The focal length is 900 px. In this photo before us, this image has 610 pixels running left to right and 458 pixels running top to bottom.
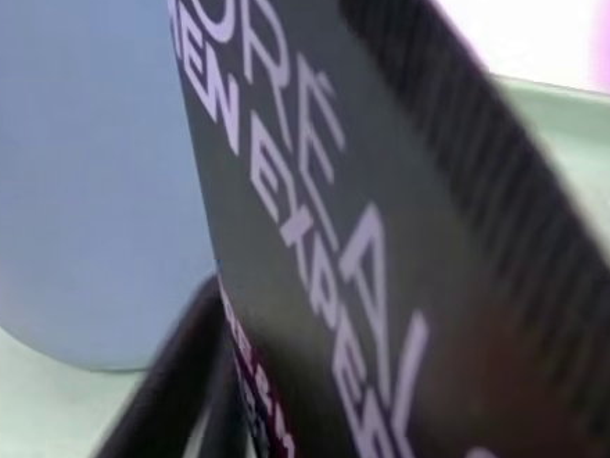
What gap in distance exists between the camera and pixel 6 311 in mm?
169

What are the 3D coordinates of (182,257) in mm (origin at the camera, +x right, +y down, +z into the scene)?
(-21, 5, 161)

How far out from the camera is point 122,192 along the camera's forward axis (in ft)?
0.474

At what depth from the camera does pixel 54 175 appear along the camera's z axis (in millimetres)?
136

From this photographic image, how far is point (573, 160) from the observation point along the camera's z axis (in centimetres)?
20.0

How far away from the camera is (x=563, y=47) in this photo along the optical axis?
22.6 centimetres

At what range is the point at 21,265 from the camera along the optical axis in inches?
5.96

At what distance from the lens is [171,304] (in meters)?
0.168

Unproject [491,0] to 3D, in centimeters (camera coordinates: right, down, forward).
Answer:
(5.0, -6.0, 24.4)

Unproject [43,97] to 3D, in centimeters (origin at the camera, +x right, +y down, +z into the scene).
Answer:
(-3.5, -1.7, 12.6)

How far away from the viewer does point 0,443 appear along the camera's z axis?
18.3cm

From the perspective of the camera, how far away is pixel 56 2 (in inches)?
4.62
